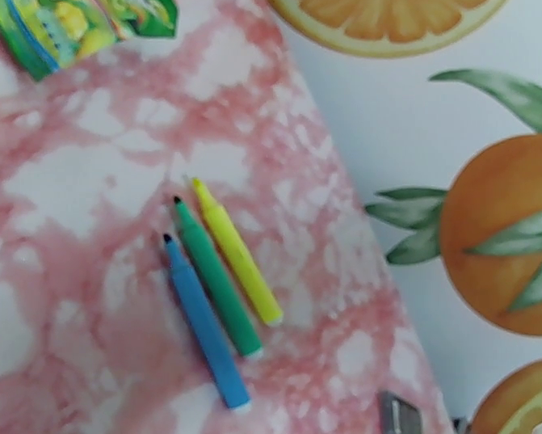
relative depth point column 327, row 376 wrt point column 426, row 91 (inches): -8.6
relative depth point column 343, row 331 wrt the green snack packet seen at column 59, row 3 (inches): 7.7
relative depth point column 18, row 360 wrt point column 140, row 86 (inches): -6.2
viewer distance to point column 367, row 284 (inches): 23.2
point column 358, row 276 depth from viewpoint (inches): 22.5
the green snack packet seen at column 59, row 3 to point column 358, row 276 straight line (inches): 15.8
